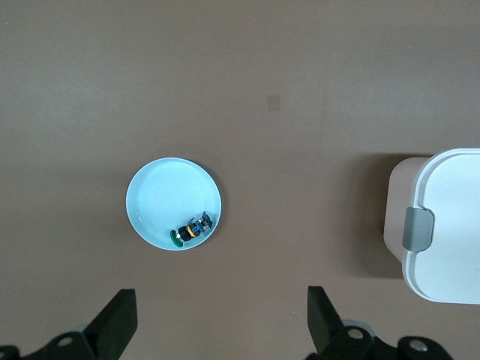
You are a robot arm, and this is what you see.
- axial distance tip to the light blue plate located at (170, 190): 41 centimetres
- lateral and vertical end effector move to the light blue plate: 13 centimetres left; 1 centimetre up
